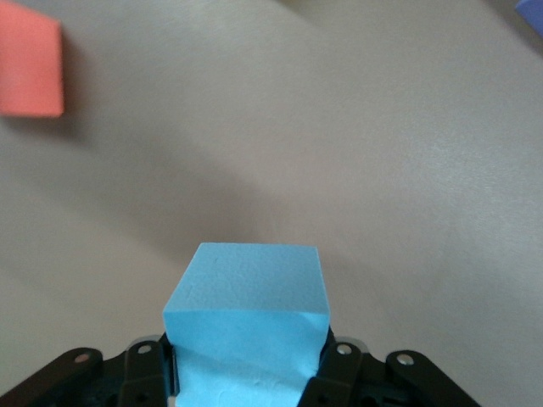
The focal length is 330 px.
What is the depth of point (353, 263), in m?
0.24
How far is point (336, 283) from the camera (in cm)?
24.4
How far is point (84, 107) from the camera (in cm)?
23.1
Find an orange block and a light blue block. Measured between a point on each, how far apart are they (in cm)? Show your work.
Orange block: pixel (30, 42), depth ≈ 20.6 cm
Light blue block: pixel (248, 309), depth ≈ 11.1 cm
Difference in the image plane ≈ 20.0 cm
Depth difference = 20.6 - 11.1 = 9.5 cm
Total distance = sqrt(difference in the image plane^2 + depth difference^2) = sqrt(20.0^2 + 9.5^2) = 22.1 cm
